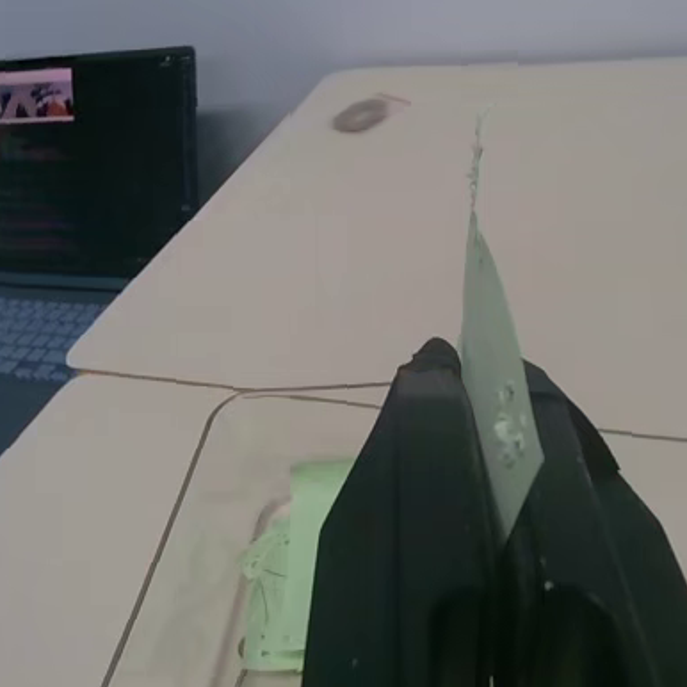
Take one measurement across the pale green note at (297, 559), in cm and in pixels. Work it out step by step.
Physical size ≈ 6.0 cm
Endpoints: (277, 637), (323, 462)
Apparent size = √((323 - 277)² + (637 - 462)²) = 181 px
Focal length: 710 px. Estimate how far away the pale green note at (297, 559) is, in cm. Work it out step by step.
Depth = focal length · physical size / apparent size = 710 · 6.0 / 181 = 23.5 cm
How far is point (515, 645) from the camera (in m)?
0.061
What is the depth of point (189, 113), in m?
0.652
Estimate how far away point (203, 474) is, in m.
0.276
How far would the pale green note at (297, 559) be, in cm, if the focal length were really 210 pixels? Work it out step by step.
Depth = focal length · physical size / apparent size = 210 · 6.0 / 181 = 7.0 cm
